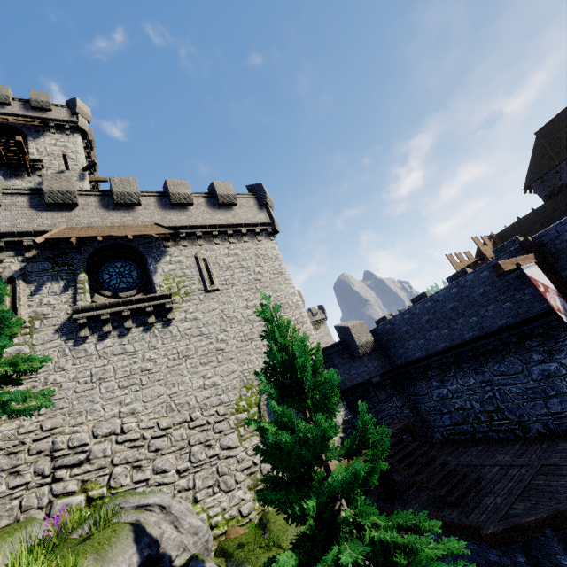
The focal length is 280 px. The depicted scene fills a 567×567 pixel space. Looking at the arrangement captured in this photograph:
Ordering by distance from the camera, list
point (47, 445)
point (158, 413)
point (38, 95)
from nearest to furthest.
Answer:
1. point (47, 445)
2. point (158, 413)
3. point (38, 95)

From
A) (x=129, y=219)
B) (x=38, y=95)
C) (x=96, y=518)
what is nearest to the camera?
(x=96, y=518)

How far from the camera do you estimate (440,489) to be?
994 centimetres

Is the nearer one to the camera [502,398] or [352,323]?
[502,398]

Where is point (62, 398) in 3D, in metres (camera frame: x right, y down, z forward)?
(-8.71, 4.52, 11.17)

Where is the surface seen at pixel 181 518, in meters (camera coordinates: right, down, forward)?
(-2.78, 6.39, 7.71)

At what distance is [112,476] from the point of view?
1008 centimetres

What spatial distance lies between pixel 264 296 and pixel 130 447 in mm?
8517

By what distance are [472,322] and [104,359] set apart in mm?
16433

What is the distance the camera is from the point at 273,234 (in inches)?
813

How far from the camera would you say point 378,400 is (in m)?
16.0

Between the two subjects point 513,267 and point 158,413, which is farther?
point 158,413

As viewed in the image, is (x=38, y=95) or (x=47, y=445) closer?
(x=47, y=445)

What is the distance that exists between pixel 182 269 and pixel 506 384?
1675cm

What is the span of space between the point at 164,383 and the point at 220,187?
12.7 meters

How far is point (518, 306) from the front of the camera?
36.9 feet

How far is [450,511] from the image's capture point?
9.29 metres

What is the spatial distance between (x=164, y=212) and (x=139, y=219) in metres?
1.51

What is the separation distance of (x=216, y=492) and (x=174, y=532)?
4.12 meters

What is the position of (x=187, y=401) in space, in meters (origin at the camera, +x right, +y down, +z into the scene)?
(-4.36, 5.36, 12.85)

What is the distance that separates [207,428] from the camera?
12414 mm

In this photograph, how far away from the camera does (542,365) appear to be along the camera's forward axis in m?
11.3

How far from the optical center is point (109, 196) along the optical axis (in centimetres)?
1602
